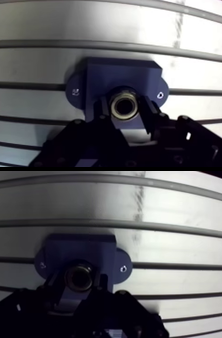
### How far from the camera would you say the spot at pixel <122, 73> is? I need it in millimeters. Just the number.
175

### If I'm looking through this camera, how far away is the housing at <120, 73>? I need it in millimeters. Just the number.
175

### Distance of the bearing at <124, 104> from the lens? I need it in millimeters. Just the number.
181

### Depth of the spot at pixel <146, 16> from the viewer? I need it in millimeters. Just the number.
177

